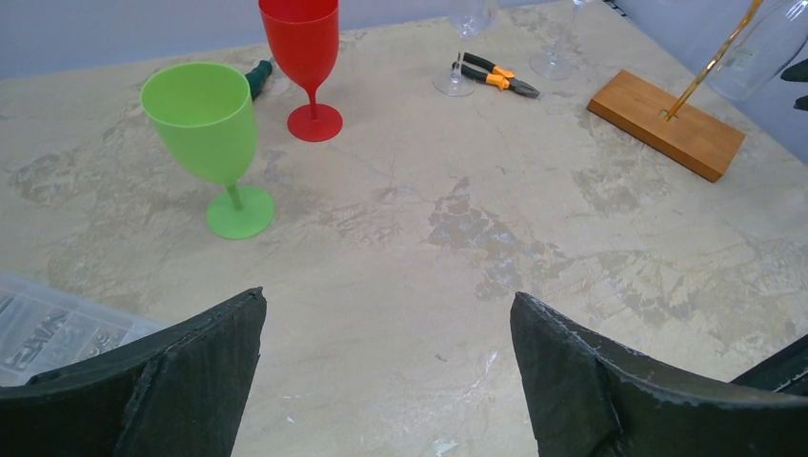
How much do the fingers need to go left or right to get in line with the green goblet located at column 194, row 95? Roughly is fine. Tell me briefly. Estimate: 19 cm left.
Is the red goblet located at column 304, row 48 less than 50 cm from the gripper's fingertips? yes
After a 50 cm push forward along its pointing axis, is the end effector still shy of the green goblet located at column 194, row 95? no
From fingertips to the plastic box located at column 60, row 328, what's the distance? Roughly is fine. Tell me briefly. 35 cm away.
